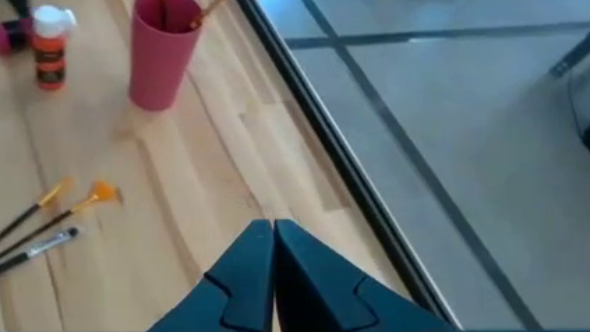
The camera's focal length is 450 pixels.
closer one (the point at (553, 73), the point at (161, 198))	the point at (161, 198)
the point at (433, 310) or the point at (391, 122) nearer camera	the point at (433, 310)
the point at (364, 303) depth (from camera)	7 cm
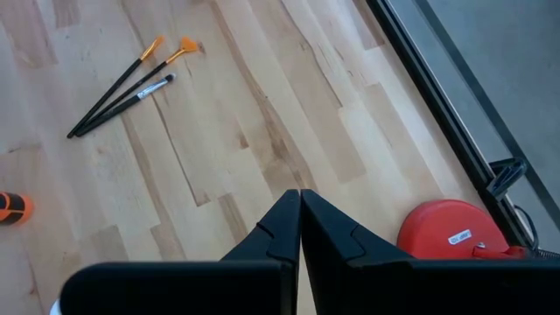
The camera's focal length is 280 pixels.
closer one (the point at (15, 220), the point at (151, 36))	the point at (15, 220)
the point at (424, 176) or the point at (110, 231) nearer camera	the point at (110, 231)
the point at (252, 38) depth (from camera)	41 cm
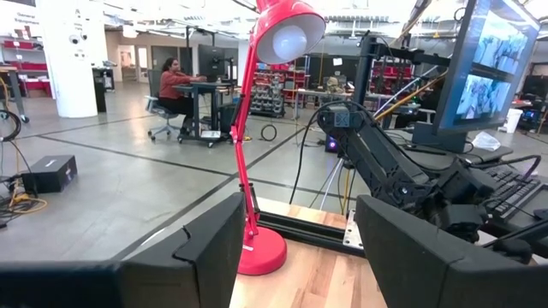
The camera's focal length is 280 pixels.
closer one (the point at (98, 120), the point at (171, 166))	the point at (171, 166)
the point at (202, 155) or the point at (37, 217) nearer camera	the point at (37, 217)
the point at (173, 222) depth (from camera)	223 cm
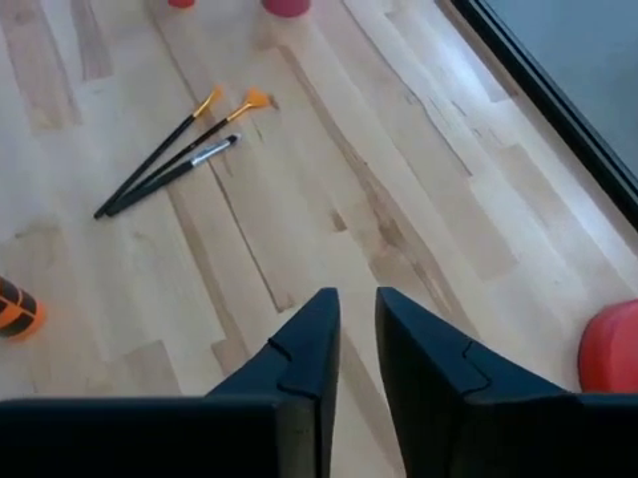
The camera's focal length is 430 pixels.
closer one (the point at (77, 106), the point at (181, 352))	the point at (181, 352)
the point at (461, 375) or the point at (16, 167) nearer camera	the point at (461, 375)
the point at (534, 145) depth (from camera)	46 cm
